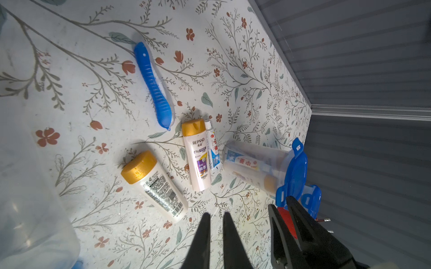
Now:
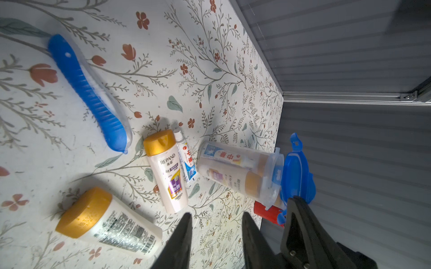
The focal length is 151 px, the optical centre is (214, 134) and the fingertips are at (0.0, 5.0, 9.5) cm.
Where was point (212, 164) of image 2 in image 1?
[233, 160]
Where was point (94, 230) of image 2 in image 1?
[143, 181]
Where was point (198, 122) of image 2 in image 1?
[224, 118]
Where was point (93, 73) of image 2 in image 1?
[156, 69]
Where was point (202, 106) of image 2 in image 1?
[229, 104]
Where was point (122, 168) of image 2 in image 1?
[165, 143]
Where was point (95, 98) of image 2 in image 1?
[155, 85]
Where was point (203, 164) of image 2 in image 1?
[226, 158]
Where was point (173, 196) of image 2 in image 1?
[199, 175]
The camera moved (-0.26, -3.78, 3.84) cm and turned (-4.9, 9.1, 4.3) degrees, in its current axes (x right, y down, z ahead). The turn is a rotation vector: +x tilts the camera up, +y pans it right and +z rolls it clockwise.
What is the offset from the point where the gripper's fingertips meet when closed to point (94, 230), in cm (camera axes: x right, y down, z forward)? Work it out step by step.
Match in image 1: (143, 181)
Lens distortion: small
Corrected for the turn = (143, 181) rotated by (4.9, -9.1, -4.3) degrees = (117, 177)
Shift in y = 177 − 230 = -53 px
Pixels from centre = 177 − 134 = 43 px
Depth = (focal length × move down − pixels from centre × move ahead) ÷ shift = (151 × (-3.78) − 43 × 3.84) ÷ (-53) = (-570.78 − 165.12) ÷ (-53) = -735.9 ÷ (-53) = 13.9 cm
Right of the camera ≈ -11.1 cm
Down from the camera ≈ 8.3 cm
Offset = (right, down, depth) − fingertips = (-11.1, 8.3, 13.9) − (0.0, 5.0, 9.5) = (-11.1, 3.3, 4.4) cm
Between the fingers? no
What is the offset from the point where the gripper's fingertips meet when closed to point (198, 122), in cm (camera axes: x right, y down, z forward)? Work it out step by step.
Match in image 1: (224, 118)
Lens distortion: small
Corrected for the turn = (224, 118) rotated by (4.9, -9.1, -4.3) degrees = (198, 105)
Shift in y = 105 − 122 = -17 px
Pixels from centre = 105 − 134 = -29 px
Depth = (focal length × move down − pixels from centre × move ahead) ÷ shift = (151 × (-3.78) − (-29) × 3.84) ÷ (-17) = (-570.78 − (-111.36)) ÷ (-17) = -459.42 ÷ (-17) = 27.0 cm
Right of the camera = (x − centre x) × depth ÷ focal length = (198 − 214) × 27.0 ÷ 151 = -2.9 cm
Down from the camera = (y − centre y) × depth ÷ focal length = (122 − 134) × 27.0 ÷ 151 = -2.1 cm
Offset = (right, down, depth) − fingertips = (-2.9, -2.1, 27.0) − (0.0, 5.0, 9.5) = (-2.9, -7.1, 17.5) cm
Between the fingers? no
